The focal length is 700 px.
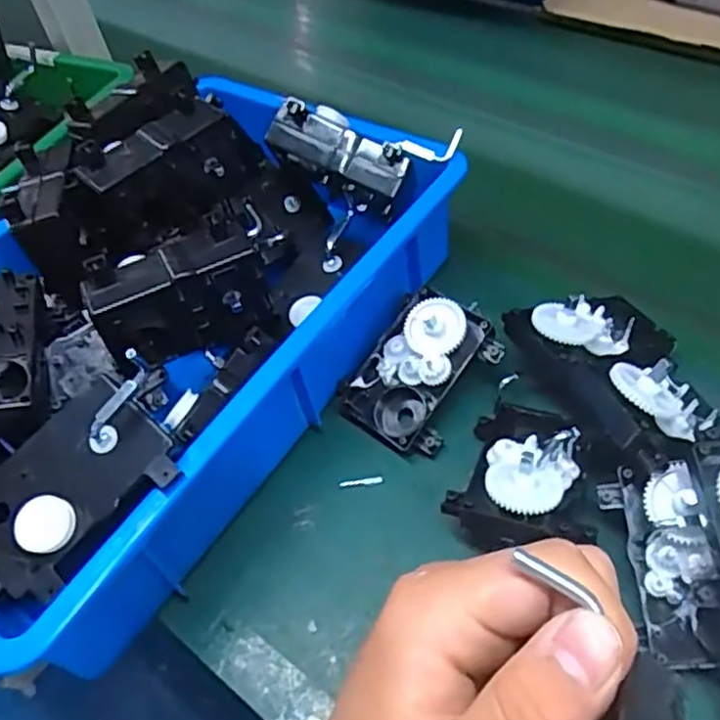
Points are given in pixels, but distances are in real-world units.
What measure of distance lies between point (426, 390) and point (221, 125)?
0.745 ft

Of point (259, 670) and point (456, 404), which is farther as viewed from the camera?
point (456, 404)

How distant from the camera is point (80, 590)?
0.33m

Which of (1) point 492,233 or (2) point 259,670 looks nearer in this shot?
(2) point 259,670

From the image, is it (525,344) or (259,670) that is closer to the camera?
(259,670)

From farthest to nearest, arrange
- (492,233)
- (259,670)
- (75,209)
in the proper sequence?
(492,233) > (75,209) > (259,670)

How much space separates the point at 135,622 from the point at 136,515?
0.08m

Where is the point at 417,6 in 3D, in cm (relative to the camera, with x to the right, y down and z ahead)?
(7.2, -44.3, 85.6)

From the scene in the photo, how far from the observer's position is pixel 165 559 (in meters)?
0.38

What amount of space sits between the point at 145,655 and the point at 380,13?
3.326ft

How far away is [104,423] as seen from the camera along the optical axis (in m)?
0.36

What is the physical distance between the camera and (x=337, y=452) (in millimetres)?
460

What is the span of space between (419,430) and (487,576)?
0.852 feet

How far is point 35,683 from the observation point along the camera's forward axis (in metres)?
1.14

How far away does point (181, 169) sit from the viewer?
0.47 m

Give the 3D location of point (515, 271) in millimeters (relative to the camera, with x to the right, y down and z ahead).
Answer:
(120, -69, 535)

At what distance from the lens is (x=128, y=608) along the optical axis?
380 millimetres

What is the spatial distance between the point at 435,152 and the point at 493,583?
372 millimetres

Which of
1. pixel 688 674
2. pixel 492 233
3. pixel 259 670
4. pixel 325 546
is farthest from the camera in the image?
pixel 492 233

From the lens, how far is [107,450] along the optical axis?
1.198 ft

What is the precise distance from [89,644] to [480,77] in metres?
0.60

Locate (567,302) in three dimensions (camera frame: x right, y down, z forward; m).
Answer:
(0.135, -0.037, 0.449)

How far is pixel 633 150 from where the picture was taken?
0.67m
